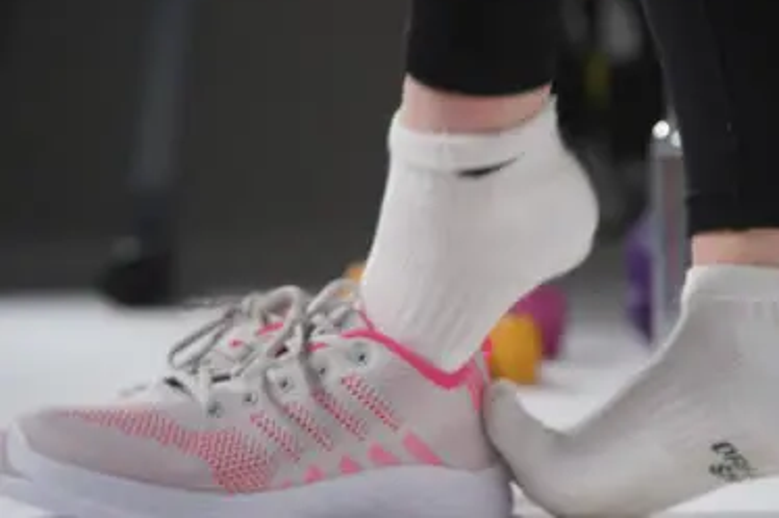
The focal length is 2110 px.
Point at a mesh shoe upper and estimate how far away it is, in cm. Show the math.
Position in the image: (280, 421)
Endpoints: (30, 446), (480, 400)
Size in pixels = √((480 − 30)² + (446 − 400)²) = 452 px
Real size ≈ 23.0 cm
Distance = focal length × real size ÷ size in pixels = 2110 × 23.0 ÷ 452 = 107.4 cm
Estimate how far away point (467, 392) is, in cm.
110.4
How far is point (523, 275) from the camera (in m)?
1.088
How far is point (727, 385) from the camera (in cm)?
101.8
